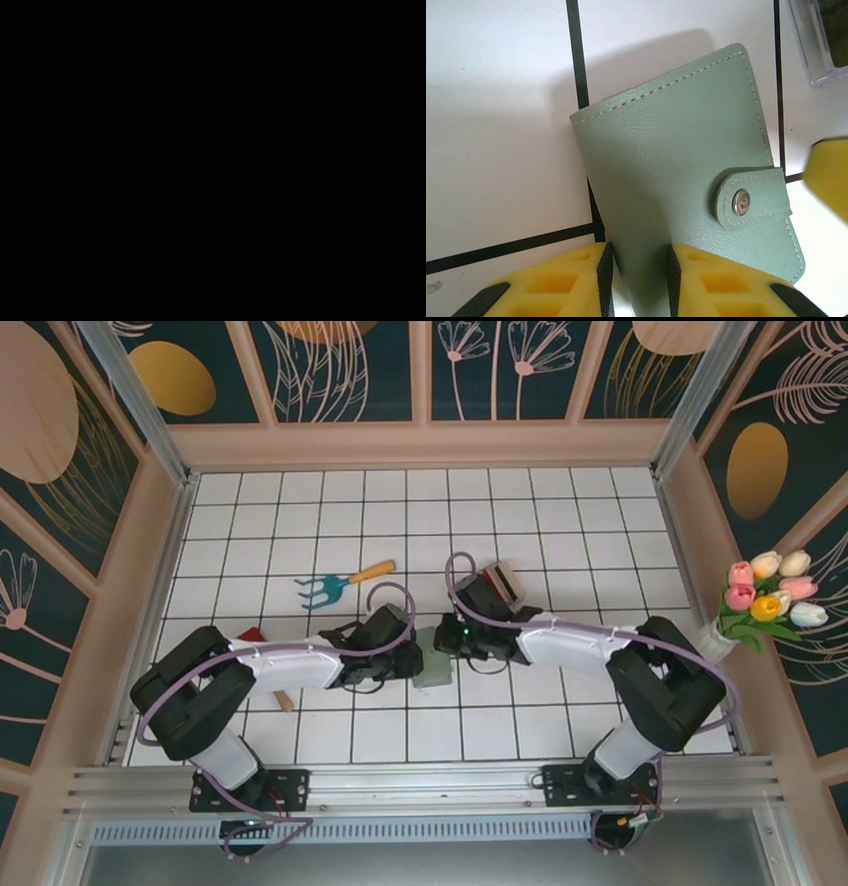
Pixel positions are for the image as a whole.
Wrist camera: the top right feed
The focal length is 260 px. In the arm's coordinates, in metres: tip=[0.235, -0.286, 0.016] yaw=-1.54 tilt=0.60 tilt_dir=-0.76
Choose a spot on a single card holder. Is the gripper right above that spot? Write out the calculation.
Single card holder: pixel (676, 171)
Spot straight below the gripper: (639, 255)
Gap right in the image ≈ 0.011 m
Gap up in the image ≈ 0.031 m
Image right, in the arm's axes = (cos(yaw), sin(yaw)) = (cos(-1.54), sin(-1.54)) = (0.031, -1.000)
Image up, in the arm's axes = (-sin(yaw), cos(yaw)) = (1.000, 0.031)
Move = gap right × image right + gap up × image up = 0.011 × (0.031, -1.000) + 0.031 × (1.000, 0.031) = (0.031, -0.010) m
Goal = tip + move = (0.235, -0.286) + (0.031, -0.010) = (0.266, -0.296) m
Distance to move = √(0.031² + (-0.010)²) = 0.033 m
Lined up (within 0.02 m)? 0.033 ≥ 0.02, so no
